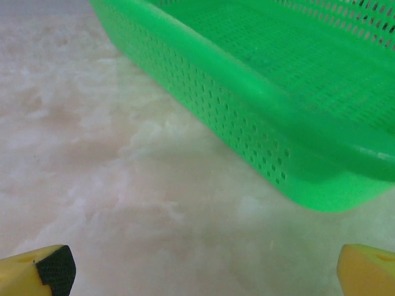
Q1. How long would a straight line from the surface at (301, 211) to the green basket at (239, 127) be (m)? Just the number.
A1. 0.069

Q2. I want to know how far the green basket at (239, 127) is from the camera. [m] Just the number.
A2. 0.156

Q3. Quick one: depth of the surface at (180, 216) (m)? Just the number.
A3. 0.171

Q4. distance camera the surface at (307, 278)
[m] Just the number.
A4. 0.143

Q5. Determine whether the surface at (8, 126) is positioned farther from the camera than the surface at (327, 191).
A5. Yes.

Q6. depth of the surface at (339, 222)
[m] Just the number.
A6. 0.163

Q7. how far away is the surface at (105, 230) from the surface at (180, 216)
[m] Just the number.
A7. 0.047

Q8. Find the distance between the surface at (105, 230) and the camera. [m] Just the number.
A8. 0.166

